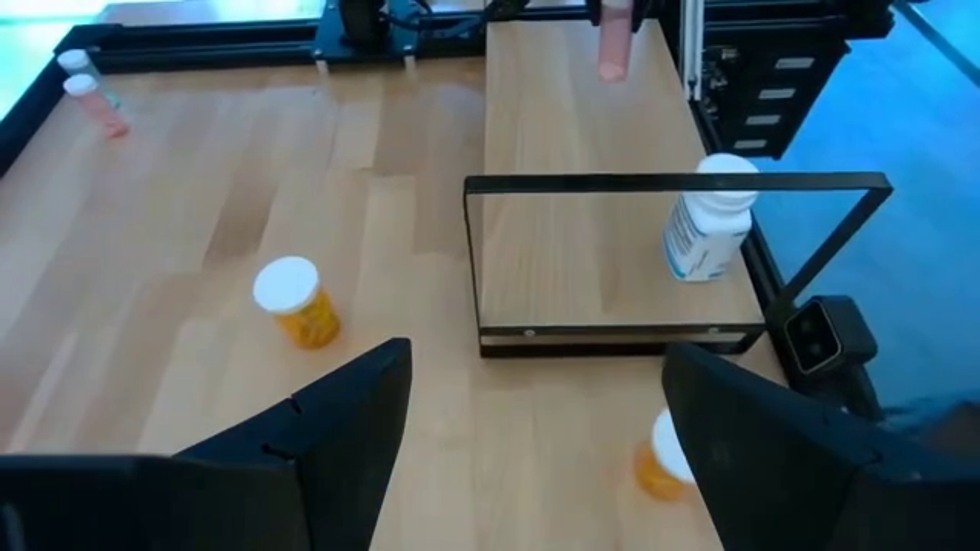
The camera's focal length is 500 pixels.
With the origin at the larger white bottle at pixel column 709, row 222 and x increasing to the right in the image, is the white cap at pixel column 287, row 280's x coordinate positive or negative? negative
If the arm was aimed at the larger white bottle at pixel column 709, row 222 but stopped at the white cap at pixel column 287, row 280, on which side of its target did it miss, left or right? left
